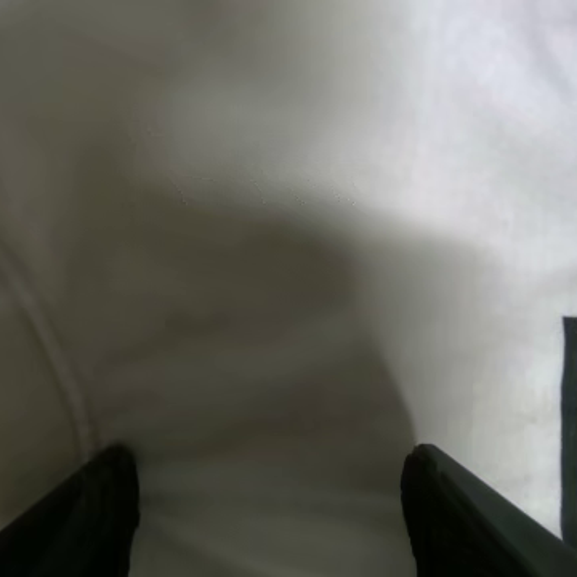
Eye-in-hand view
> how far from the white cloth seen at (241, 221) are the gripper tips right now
47 mm.
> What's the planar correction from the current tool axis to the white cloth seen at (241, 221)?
Left 5 mm / up 40 mm.
